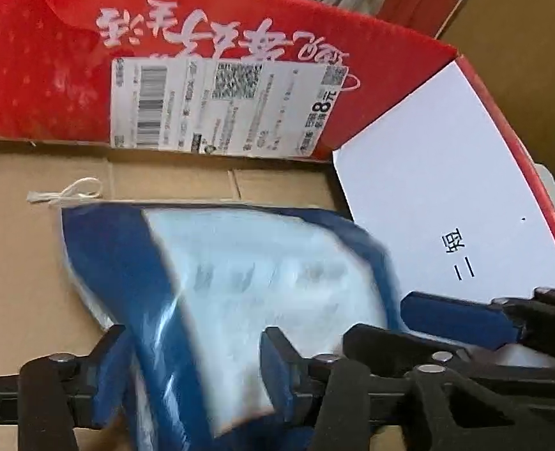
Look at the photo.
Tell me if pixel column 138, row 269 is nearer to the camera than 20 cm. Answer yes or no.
yes

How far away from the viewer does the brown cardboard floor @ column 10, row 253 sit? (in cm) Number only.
21.2

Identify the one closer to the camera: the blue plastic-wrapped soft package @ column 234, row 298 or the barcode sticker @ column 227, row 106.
blue plastic-wrapped soft package

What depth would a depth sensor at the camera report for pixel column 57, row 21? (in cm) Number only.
18.4

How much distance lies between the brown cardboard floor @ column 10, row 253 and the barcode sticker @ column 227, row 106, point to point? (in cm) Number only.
14.1

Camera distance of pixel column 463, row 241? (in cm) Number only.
25.0

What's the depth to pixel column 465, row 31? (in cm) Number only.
55.6

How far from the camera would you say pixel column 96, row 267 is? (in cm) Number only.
16.7

